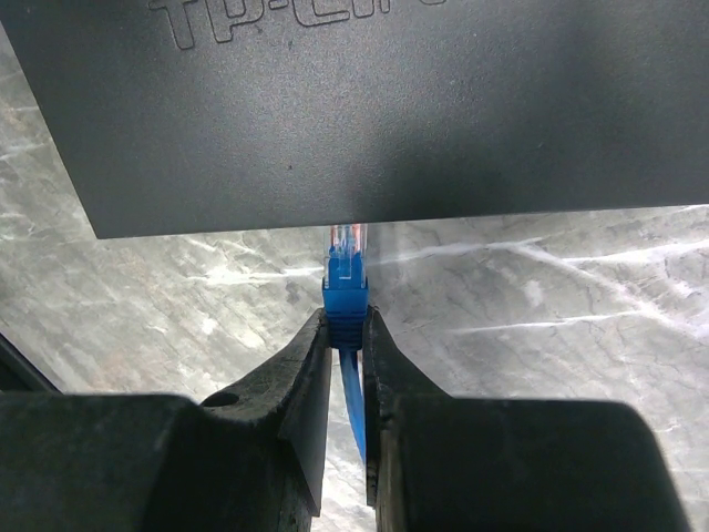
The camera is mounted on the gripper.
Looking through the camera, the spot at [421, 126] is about 9cm away.
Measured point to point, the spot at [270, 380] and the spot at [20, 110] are 13cm apart.
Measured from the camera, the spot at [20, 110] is 14cm away.
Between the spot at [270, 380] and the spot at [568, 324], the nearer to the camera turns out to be the spot at [270, 380].
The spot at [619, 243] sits 12cm from the camera.
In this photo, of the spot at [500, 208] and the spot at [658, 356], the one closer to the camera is the spot at [500, 208].
